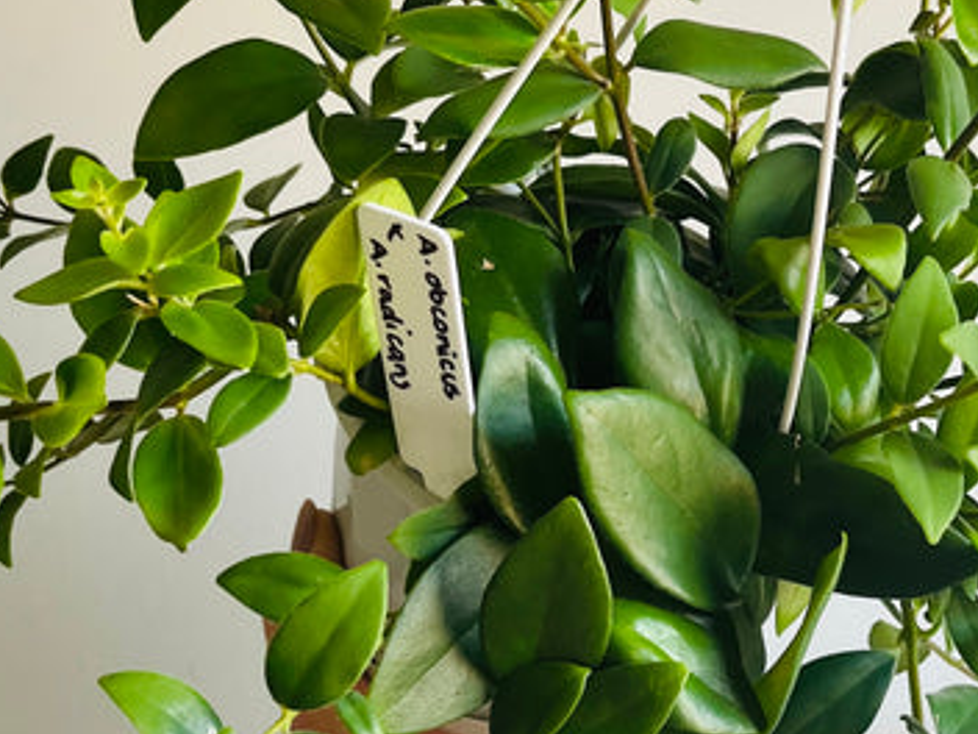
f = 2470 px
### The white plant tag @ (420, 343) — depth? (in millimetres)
625 millimetres.

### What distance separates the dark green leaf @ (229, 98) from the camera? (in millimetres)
674 millimetres.

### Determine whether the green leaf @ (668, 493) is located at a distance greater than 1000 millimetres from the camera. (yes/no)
No.

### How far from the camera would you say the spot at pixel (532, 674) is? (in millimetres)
596 millimetres.

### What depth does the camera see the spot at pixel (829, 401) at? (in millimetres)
676 millimetres.

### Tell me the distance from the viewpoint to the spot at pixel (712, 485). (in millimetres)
624 millimetres.

